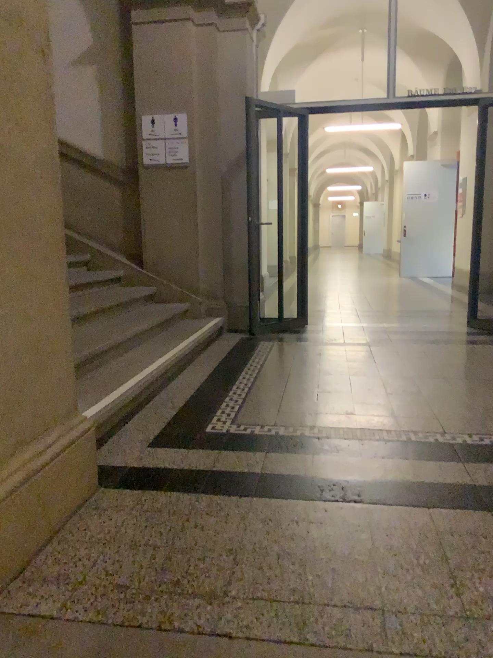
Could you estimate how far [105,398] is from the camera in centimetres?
262

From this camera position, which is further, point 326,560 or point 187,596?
point 326,560

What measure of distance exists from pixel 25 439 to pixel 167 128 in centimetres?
398

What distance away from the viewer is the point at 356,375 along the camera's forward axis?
3.54 metres

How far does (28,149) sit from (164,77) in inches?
145

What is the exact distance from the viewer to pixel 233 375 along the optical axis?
3.59 metres

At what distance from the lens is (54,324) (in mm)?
1790

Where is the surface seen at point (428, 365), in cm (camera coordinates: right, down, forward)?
(125, 29, 371)

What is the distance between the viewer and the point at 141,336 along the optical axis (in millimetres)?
3988

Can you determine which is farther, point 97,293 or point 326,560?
point 97,293

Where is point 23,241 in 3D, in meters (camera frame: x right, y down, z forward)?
(-0.65, -0.24, 1.60)

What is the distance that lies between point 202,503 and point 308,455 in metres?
0.58

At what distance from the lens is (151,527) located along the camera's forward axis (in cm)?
175

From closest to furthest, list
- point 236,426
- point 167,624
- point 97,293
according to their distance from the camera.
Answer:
1. point 167,624
2. point 236,426
3. point 97,293

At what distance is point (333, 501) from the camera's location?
190 cm

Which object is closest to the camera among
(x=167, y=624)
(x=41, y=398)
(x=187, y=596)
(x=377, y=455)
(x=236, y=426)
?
(x=167, y=624)

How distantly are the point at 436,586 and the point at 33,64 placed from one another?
1.86 m

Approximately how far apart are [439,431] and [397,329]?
244 cm

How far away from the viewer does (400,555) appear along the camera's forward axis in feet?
5.13

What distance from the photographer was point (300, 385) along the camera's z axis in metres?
3.34

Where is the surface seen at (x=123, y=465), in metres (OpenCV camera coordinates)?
(-0.49, 0.57, 2.17)

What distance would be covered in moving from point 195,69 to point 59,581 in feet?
14.9

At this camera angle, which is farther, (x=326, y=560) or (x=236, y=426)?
(x=236, y=426)
